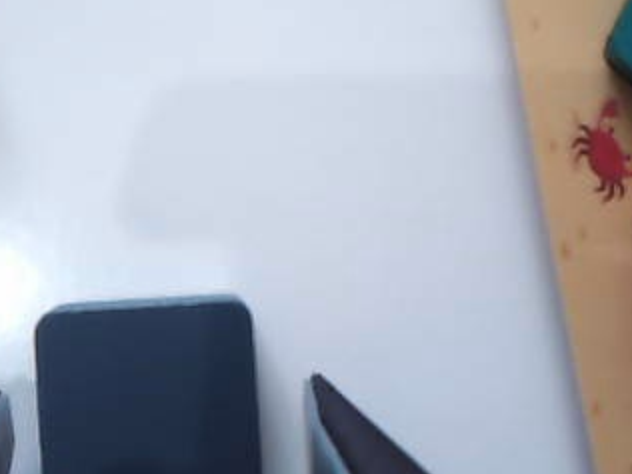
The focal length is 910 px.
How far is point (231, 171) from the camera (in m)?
0.156
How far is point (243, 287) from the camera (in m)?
0.156
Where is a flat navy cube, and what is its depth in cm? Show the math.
Position in the image: (151, 411)
Edge pixels: (39, 420), (259, 406)
Apparent size = √((259 - 39)² + (420 - 406)²) = 220 px
True size ≈ 3.5 cm
Depth = focal length × true size / apparent size = 910 × 3.5 / 220 = 14.5 cm
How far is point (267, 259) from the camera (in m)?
0.156
